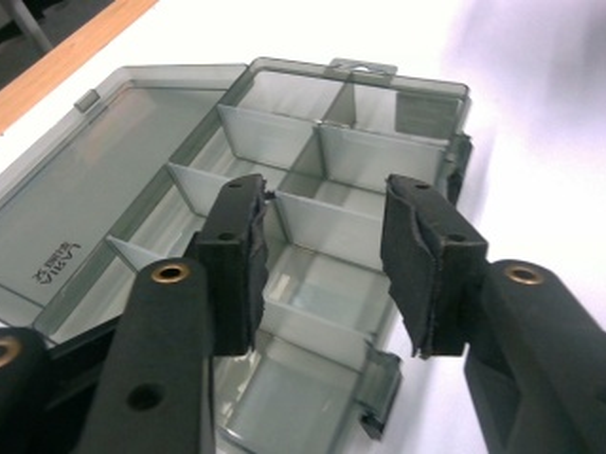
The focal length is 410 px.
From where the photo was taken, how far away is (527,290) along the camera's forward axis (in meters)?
0.07

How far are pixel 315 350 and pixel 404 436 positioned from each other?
0.158 ft

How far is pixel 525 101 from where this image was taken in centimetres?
26.3

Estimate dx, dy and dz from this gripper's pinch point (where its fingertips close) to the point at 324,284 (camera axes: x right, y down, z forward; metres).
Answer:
(0.002, 0.026, 0.091)

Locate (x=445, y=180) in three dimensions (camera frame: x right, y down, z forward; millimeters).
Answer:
(67, -22, 193)

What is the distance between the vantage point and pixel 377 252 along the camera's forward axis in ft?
0.62

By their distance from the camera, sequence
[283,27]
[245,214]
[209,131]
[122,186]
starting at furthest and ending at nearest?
[283,27], [122,186], [209,131], [245,214]

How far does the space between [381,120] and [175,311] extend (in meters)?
0.21

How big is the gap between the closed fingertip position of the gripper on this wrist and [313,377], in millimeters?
91

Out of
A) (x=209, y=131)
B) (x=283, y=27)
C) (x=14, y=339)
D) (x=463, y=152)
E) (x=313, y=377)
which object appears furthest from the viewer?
(x=283, y=27)

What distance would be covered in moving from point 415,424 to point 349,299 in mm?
60

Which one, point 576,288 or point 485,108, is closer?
point 576,288

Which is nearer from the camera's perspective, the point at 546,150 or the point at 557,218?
the point at 557,218

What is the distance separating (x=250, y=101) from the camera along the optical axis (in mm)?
263

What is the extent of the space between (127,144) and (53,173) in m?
0.05

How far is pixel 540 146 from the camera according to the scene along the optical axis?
23.9cm

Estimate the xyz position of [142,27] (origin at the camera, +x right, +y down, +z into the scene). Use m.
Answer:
(-0.156, -0.195, 0.396)

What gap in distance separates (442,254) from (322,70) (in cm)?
19.3

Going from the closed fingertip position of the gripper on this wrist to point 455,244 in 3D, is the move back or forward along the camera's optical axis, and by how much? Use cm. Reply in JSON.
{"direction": "back", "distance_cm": 3.3}

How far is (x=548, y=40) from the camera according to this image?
0.30 m

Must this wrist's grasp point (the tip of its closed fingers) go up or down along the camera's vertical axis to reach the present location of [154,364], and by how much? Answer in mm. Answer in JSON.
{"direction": "down", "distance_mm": 17}

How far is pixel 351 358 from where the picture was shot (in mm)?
165

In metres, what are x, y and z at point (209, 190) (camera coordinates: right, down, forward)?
(-0.048, -0.019, 0.212)

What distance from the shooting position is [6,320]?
7.84 inches

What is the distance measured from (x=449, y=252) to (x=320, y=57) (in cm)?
28.1

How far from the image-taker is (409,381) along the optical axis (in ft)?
0.56

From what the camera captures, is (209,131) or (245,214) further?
(209,131)
